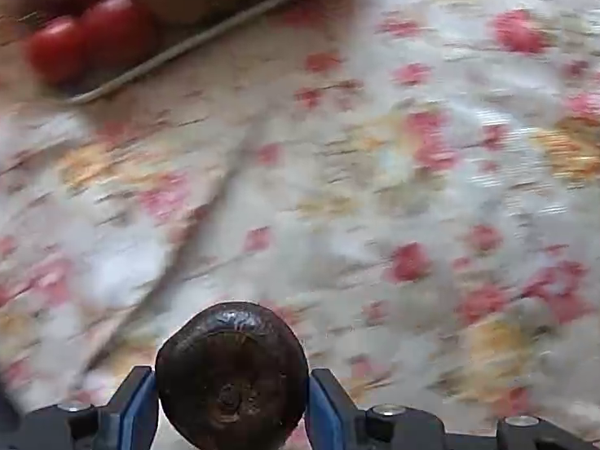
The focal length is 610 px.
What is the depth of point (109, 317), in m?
0.237
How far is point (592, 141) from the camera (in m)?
0.210
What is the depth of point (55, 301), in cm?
25.1
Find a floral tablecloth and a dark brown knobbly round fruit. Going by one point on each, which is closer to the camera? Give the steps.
Floral tablecloth: pixel (547, 155), depth ≈ 21.4 cm
Dark brown knobbly round fruit: pixel (231, 383), depth ≈ 12.6 cm
Compare the depths: 12.6 < 21.4
Closer: dark brown knobbly round fruit
